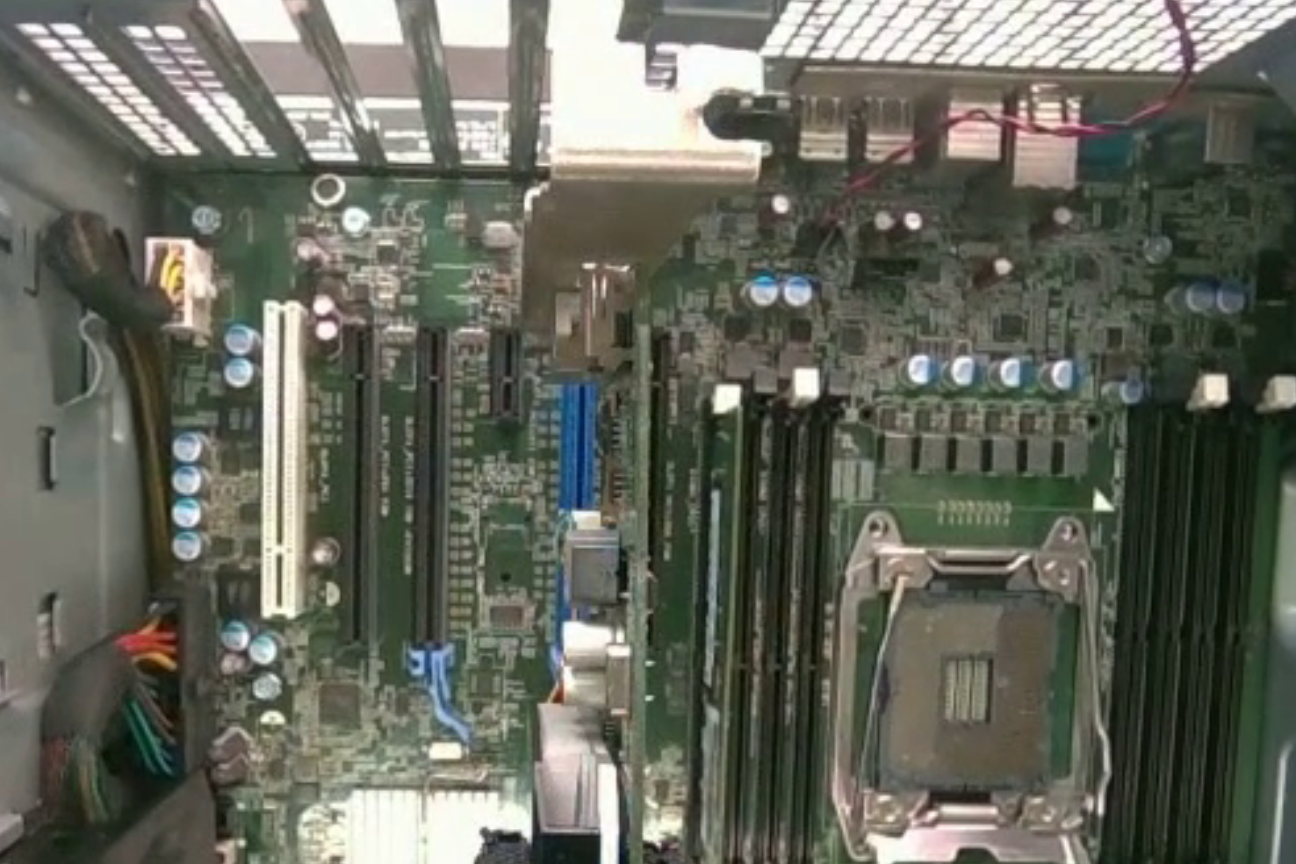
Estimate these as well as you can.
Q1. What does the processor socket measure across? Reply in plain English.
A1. Something like 79 mm.

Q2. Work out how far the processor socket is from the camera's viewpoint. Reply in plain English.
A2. It's roughly 302 mm from the lens.

